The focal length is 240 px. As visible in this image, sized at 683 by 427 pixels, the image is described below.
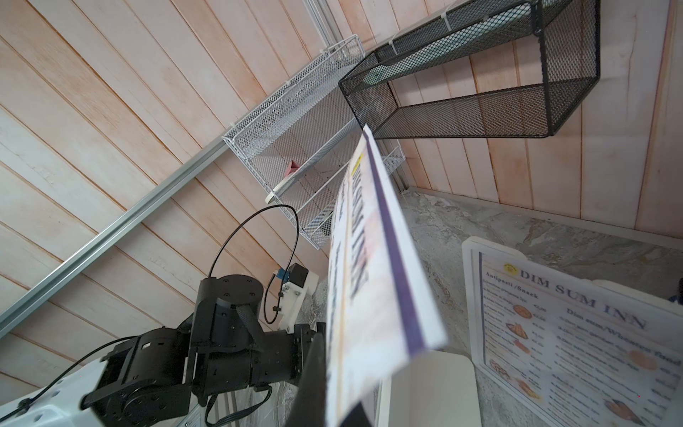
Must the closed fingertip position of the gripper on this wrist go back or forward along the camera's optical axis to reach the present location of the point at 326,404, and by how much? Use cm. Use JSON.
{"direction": "back", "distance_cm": 3.4}

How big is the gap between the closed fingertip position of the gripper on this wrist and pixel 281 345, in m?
0.222

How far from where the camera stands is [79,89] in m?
0.420

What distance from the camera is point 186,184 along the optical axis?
1.719 ft

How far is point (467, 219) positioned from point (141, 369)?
0.614 metres

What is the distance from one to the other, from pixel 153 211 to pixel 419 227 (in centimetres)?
62.1

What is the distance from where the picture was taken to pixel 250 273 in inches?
24.85

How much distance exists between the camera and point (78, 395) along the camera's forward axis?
8.53 inches

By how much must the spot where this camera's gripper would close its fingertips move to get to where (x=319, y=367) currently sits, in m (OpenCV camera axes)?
(-0.003, -0.005, -0.022)

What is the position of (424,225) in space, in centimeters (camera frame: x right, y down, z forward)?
(25.1, 3.5, 61.8)

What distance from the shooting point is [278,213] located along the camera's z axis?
633 mm

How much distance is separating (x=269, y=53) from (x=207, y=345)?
1.831 feet

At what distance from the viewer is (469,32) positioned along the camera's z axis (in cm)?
26.0

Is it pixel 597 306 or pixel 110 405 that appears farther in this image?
pixel 110 405

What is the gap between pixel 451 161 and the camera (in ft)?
1.991

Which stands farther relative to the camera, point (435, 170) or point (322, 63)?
point (435, 170)

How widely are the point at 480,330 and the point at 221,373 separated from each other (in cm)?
32.9

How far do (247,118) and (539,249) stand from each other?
0.617m

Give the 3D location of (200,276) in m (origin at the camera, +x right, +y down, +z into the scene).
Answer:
(-0.306, 0.148, 0.574)

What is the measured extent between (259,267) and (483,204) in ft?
1.896

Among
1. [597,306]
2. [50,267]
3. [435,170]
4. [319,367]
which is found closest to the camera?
[319,367]

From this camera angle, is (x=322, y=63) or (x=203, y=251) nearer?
(x=322, y=63)

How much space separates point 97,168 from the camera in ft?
1.483

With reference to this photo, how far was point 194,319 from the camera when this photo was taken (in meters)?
0.246

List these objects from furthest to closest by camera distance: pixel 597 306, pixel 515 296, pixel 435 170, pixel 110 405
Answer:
pixel 435 170 > pixel 515 296 > pixel 110 405 > pixel 597 306

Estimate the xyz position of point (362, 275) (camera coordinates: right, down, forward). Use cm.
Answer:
(1.1, 1.9, 7.6)

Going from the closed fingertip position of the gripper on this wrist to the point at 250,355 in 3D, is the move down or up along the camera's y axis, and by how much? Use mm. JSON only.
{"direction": "down", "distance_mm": 101}
